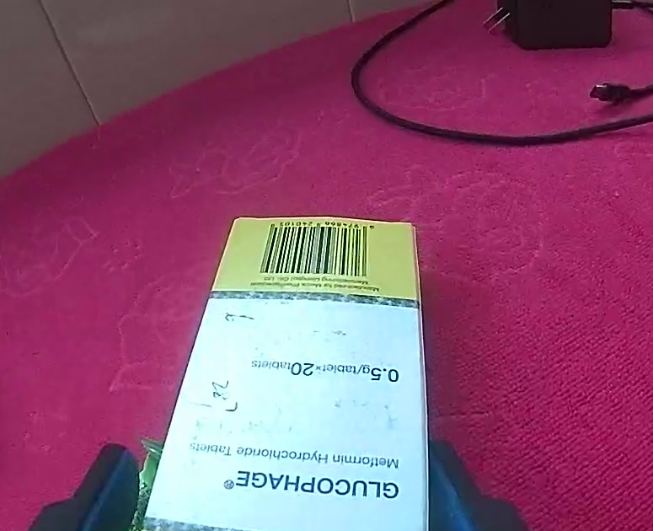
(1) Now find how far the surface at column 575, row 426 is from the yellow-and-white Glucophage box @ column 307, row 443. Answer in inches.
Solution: 2.9
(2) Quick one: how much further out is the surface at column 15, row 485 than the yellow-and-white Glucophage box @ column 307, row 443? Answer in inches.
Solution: 1.3
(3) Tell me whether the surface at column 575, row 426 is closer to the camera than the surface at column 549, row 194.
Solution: yep
